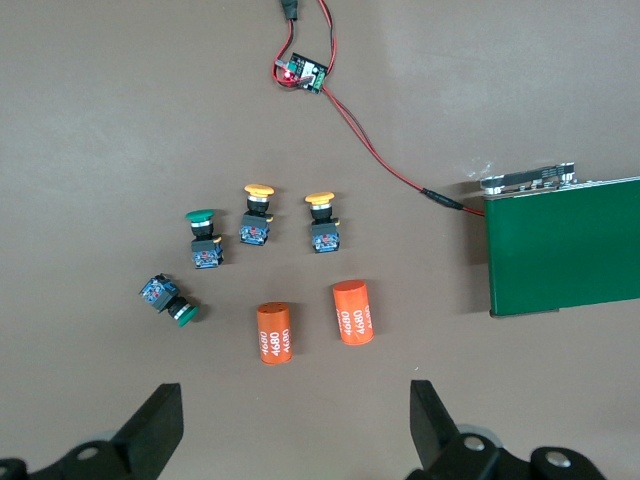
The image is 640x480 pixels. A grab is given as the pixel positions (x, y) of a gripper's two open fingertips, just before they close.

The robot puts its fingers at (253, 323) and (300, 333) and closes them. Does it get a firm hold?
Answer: Yes

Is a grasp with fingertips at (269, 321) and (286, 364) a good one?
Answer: No

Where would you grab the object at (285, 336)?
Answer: [[254, 331], [297, 328]]

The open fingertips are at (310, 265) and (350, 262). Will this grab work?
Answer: No

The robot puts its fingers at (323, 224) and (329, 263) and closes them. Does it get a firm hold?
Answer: No

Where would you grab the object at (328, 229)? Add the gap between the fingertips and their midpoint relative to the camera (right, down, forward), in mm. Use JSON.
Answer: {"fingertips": [[304, 224], [345, 219]], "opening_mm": 57, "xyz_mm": [2, -31, 534]}

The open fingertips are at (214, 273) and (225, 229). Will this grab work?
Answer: Yes

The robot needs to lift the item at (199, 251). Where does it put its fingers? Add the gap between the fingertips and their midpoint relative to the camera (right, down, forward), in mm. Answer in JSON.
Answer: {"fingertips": [[188, 239], [229, 235]], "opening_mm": 59, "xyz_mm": [-161, -9, 546]}

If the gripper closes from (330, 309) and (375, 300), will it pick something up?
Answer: Yes

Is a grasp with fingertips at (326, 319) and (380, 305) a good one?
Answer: Yes

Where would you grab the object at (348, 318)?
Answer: [[330, 313], [375, 306]]

